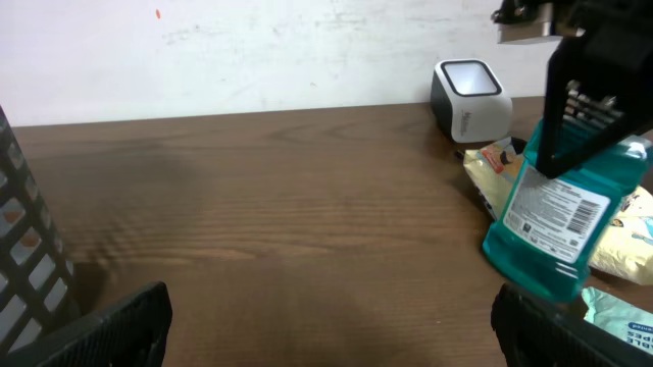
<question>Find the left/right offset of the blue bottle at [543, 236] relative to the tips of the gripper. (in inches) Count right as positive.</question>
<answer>6.5</answer>
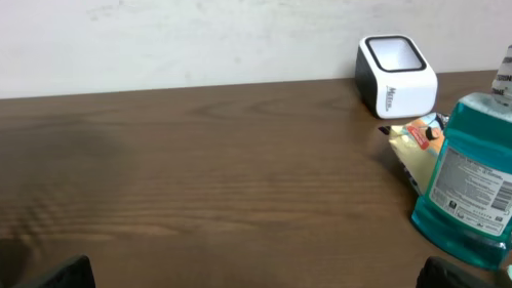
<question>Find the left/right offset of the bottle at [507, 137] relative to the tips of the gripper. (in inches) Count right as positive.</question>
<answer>6.7</answer>
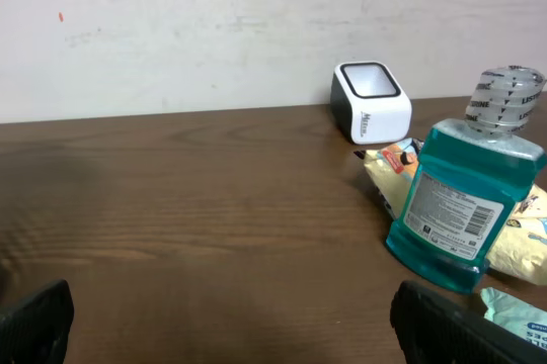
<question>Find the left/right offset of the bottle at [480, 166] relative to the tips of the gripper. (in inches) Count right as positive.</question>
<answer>6.8</answer>
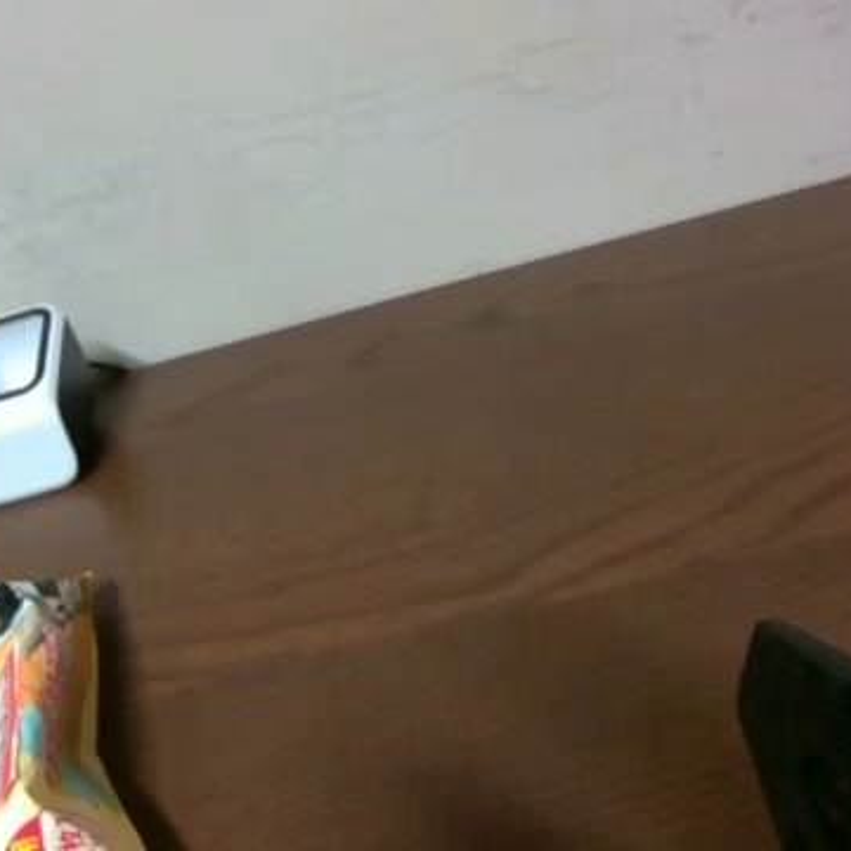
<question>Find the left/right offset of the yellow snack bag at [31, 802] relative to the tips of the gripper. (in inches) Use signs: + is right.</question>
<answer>-3.6</answer>
